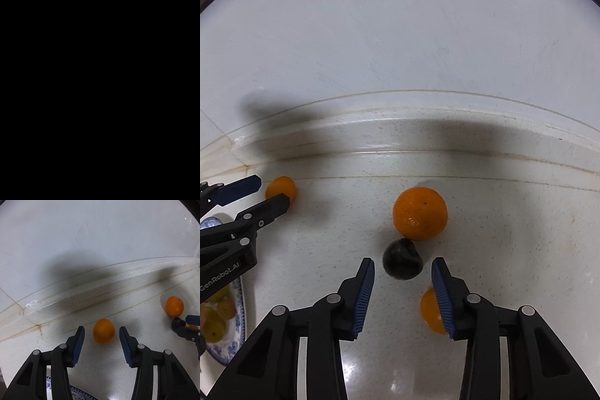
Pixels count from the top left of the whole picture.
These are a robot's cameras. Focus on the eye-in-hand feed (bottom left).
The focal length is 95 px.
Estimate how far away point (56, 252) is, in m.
0.074
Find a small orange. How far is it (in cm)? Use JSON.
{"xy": [103, 331], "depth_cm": 11.5}
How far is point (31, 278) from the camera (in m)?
0.083
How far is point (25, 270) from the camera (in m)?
0.070
